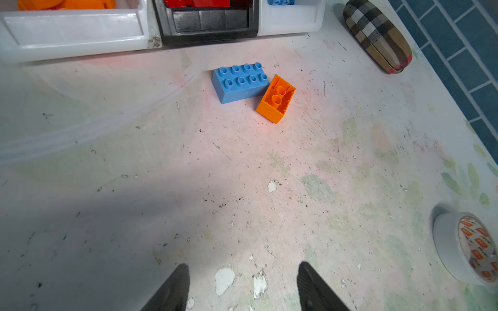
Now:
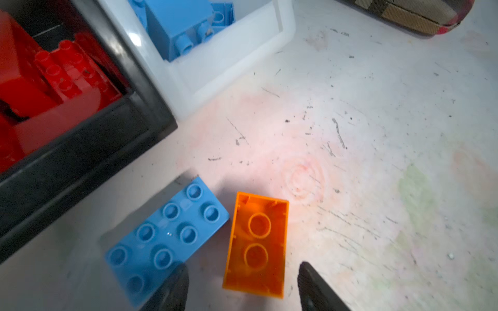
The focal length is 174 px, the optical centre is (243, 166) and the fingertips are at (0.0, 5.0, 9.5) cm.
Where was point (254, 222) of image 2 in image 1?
[279, 88]
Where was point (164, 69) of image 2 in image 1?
[265, 5]
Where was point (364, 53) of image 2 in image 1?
[350, 62]
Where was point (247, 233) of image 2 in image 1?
[275, 90]
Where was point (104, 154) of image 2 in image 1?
[228, 26]
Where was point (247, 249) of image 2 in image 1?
[274, 94]
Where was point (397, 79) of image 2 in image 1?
[362, 82]
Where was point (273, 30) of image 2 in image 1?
[311, 20]
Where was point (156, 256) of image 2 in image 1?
[238, 78]
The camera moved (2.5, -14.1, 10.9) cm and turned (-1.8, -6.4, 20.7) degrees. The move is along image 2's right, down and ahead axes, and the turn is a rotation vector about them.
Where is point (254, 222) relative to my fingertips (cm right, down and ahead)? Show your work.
Match in image 1: (279, 88)
Lens distortion: small, but non-square pixels can throw off triangulation
Depth by eye ≈ 10.2 cm
Right of the camera ≈ 0.7 cm
Down from the camera ≈ 3.1 cm
From the fingertips = (right, down, depth) − fingertips = (0.7, 3.1, 10.2) − (0.0, 5.0, 9.5) = (0.7, -1.9, 0.7) cm
Would closing now pinch that exact spot? maybe
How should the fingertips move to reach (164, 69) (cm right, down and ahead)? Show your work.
Match in image 1: (265, 5)
Lens distortion: small, but non-square pixels can throw off triangulation
Depth by eye ≈ 9.3 cm
Right of the camera ≈ -4.2 cm
Down from the camera ≈ -4.9 cm
From the fingertips = (right, down, depth) − fingertips = (-4.2, -4.9, 9.3) − (0.0, 5.0, 9.5) = (-4.2, -9.9, -0.2) cm
Would closing now pinch that exact spot? no
